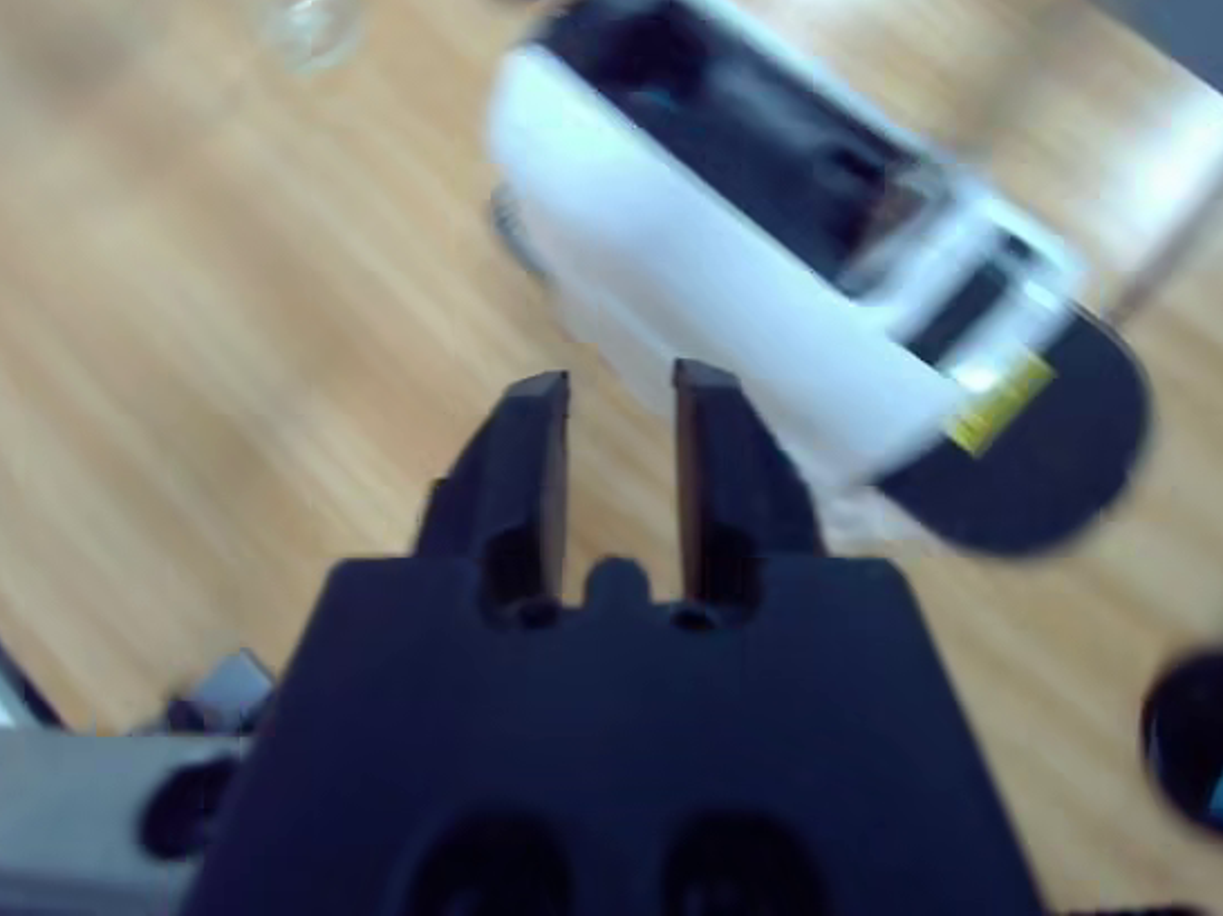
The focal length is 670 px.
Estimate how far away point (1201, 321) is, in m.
0.412
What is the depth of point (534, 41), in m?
0.223
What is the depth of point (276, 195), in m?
0.458
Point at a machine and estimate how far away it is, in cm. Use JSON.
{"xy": [778, 245], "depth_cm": 20.7}
